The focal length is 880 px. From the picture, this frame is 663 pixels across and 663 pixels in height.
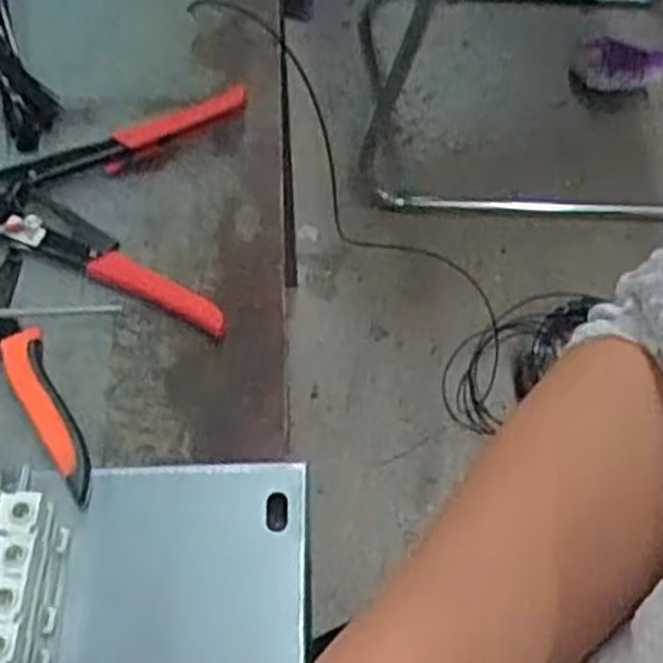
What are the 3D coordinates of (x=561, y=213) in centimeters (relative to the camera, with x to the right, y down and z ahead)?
(38.3, -19.6, 145.3)

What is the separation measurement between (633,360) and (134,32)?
0.478 meters

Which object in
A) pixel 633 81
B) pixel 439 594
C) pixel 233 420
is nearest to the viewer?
pixel 439 594

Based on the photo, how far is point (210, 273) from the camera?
50.6cm

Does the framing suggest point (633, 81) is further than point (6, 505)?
Yes

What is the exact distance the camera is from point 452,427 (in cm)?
121.4

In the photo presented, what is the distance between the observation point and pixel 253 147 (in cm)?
54.8

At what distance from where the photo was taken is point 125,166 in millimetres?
541

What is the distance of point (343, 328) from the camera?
4.304 ft

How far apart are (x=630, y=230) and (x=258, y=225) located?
1.084 meters

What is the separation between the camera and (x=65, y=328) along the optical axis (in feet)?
1.570

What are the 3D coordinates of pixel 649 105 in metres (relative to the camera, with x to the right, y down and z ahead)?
(0.607, -0.430, 1.666)

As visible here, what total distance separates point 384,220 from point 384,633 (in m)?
1.301

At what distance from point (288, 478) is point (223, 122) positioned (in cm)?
23.2

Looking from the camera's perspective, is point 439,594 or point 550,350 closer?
point 439,594

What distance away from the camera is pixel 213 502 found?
42.7 cm

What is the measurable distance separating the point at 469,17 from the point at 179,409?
1.652 meters

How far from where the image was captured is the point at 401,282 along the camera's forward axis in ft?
4.329

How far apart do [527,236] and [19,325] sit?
113.7cm

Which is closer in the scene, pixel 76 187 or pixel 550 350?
pixel 76 187

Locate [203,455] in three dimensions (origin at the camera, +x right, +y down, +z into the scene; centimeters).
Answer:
(-6.4, 6.3, 45.2)

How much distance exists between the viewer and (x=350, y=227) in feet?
4.974

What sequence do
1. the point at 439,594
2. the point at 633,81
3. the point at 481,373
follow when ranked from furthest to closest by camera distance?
1. the point at 633,81
2. the point at 481,373
3. the point at 439,594
